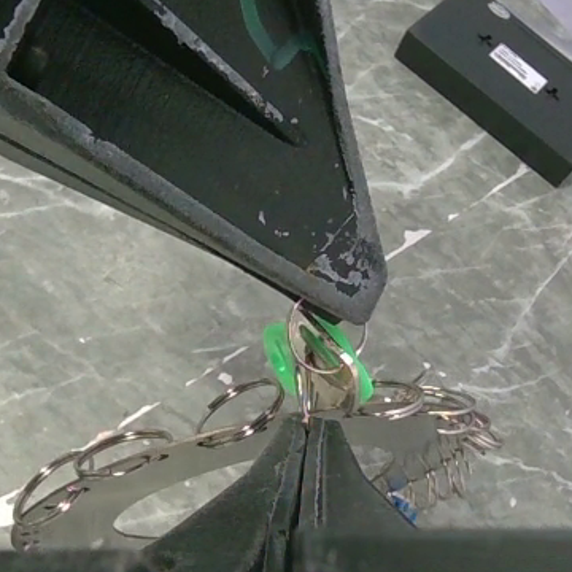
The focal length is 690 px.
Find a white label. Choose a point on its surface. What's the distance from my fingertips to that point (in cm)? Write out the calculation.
Where the fingertips would meet: at (313, 435), depth ≈ 14.9 cm
White label: at (502, 53), depth ≈ 52.2 cm
Ahead = object depth - fingertip depth = 52.2 - 14.9 = 37.3 cm
Right of the fingertips ≈ 13.0 cm
Down from the fingertips ≈ -24.3 cm
Total distance = √(ahead² + right² + down²) = √(37.3² + 13.0² + (-24.3)²) = 46.4 cm
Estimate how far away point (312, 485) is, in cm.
10.3
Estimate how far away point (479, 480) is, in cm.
39.6
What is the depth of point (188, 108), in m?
0.11
